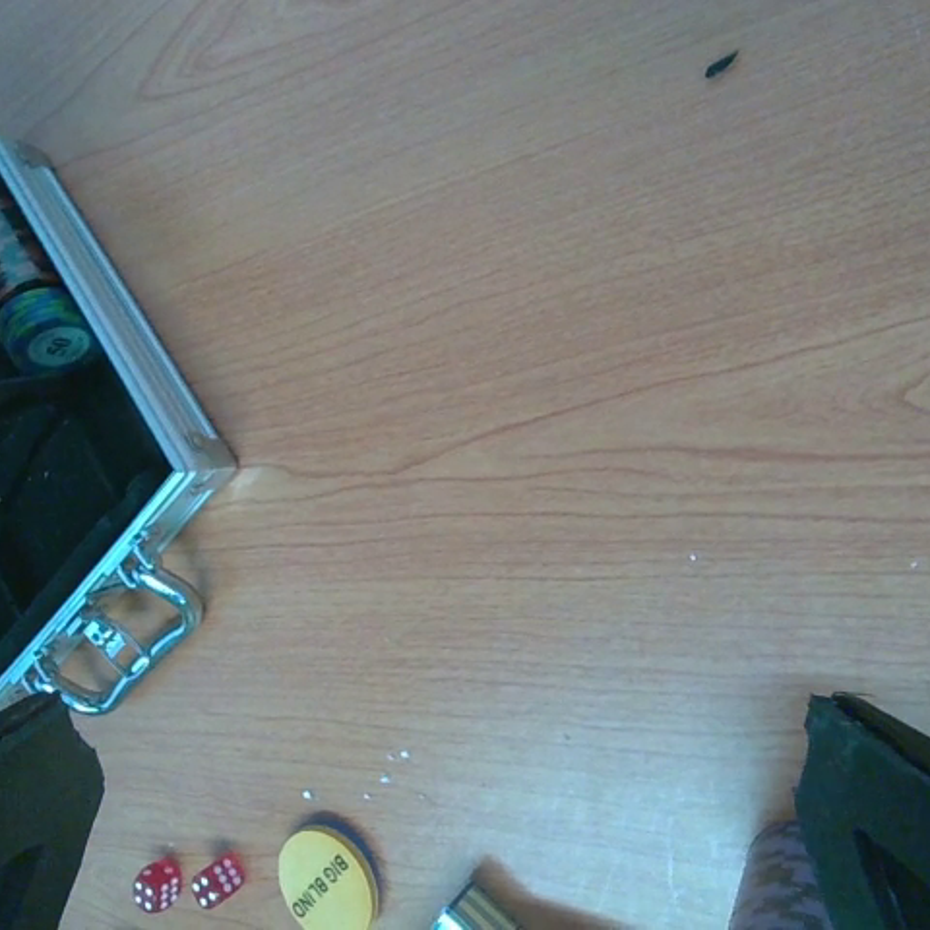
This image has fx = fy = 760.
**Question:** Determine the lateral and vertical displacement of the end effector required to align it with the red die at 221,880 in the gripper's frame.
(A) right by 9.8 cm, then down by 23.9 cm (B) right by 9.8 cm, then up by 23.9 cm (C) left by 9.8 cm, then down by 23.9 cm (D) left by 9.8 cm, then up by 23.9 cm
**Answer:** (C) left by 9.8 cm, then down by 23.9 cm

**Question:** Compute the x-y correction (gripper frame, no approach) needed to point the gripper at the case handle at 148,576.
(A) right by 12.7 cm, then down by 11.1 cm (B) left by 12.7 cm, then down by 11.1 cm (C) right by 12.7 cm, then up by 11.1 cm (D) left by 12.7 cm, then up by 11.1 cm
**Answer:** (B) left by 12.7 cm, then down by 11.1 cm

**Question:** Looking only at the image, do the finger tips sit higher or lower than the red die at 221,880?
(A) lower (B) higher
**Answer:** (B) higher

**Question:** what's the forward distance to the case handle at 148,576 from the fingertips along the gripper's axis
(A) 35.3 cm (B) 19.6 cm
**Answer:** (B) 19.6 cm

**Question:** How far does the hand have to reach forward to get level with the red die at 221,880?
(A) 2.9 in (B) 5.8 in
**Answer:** (B) 5.8 in

